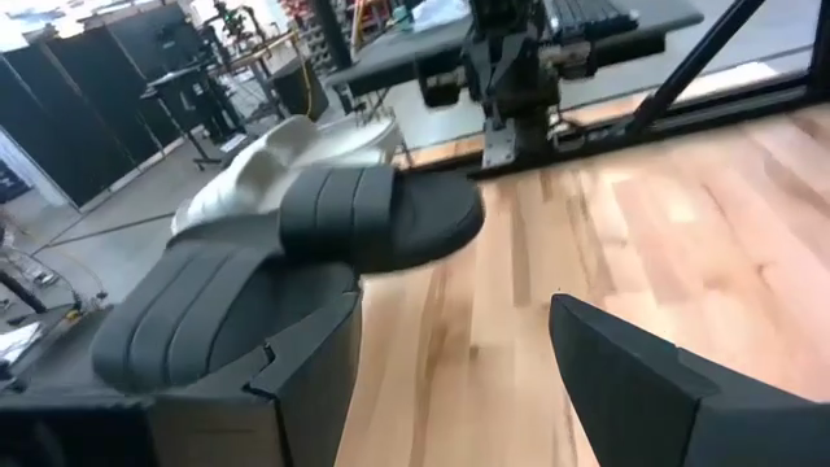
(1) I'm wondering whether the wide strap at column 335, row 208 is less wide than 30 millimeters.
A) No
B) Yes
Solution: A
(2) Distance, the wide strap at column 335, row 208 to the textured footbed at column 436, row 199?
A) 79 millimeters
B) 48 millimeters
Solution: A
